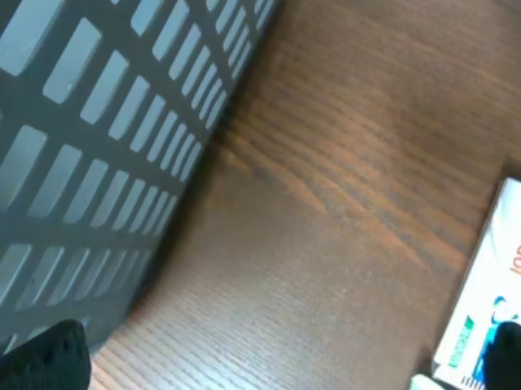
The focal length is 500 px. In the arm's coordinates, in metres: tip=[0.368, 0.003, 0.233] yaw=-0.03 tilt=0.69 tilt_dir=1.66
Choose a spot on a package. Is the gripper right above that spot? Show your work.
Package: at (510, 293)
Where the gripper would land: (317, 308)
Offset right in the picture ≈ 0.116 m
Offset up in the picture ≈ 0.010 m
Picture right, in the arm's axes = (cos(yaw), sin(yaw)) = (cos(-0.03), sin(-0.03)) = (1.000, -0.030)
Picture up, in the arm's axes = (-sin(yaw), cos(yaw)) = (0.030, 1.000)
Move = offset right × picture right + offset up × picture up = 0.116 × (1.000, -0.030) + 0.010 × (0.030, 1.000) = (0.116, 0.007) m
Goal = tip + move = (0.368, 0.003) + (0.116, 0.007) = (0.484, 0.010) m
Distance to move = √(0.116² + 0.007²) = 0.116 m
Lined up (within 0.02 m)? 0.116 ≥ 0.02, so no
